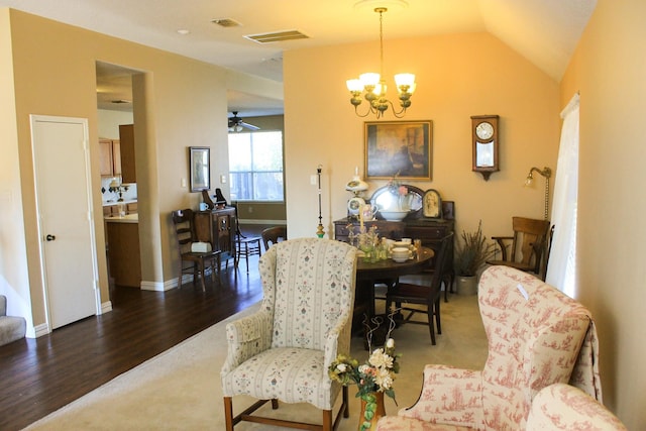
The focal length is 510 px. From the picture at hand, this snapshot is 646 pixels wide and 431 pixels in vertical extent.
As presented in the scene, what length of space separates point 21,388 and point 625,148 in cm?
389

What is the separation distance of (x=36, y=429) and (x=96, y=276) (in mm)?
2449

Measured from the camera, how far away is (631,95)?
1.77 metres

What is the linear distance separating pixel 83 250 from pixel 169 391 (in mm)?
2309

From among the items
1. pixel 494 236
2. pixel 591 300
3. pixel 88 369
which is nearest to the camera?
pixel 591 300

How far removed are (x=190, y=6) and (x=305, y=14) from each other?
3.39 feet

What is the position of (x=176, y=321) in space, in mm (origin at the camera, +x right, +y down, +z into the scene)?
(-1448, 1045, 5055)

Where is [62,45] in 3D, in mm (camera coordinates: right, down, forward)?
(-2488, -1617, 4887)

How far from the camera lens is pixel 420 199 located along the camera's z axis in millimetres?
5879

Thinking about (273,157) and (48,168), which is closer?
(48,168)

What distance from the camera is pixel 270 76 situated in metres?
8.02

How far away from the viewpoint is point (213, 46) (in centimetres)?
603

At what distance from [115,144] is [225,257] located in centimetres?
427

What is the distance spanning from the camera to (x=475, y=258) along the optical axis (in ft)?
18.7

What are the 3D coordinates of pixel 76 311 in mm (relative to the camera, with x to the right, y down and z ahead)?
(-2434, 946, 5055)

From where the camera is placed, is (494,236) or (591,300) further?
(494,236)

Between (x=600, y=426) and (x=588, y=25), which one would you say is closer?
(x=600, y=426)

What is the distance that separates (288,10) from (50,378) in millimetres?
3556

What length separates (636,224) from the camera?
65.0 inches

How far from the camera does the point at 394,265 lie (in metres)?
3.85

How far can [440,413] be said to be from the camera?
7.08 feet

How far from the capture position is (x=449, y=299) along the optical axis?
556 cm

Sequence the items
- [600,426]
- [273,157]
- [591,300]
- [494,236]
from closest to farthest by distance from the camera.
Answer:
[600,426] < [591,300] < [494,236] < [273,157]
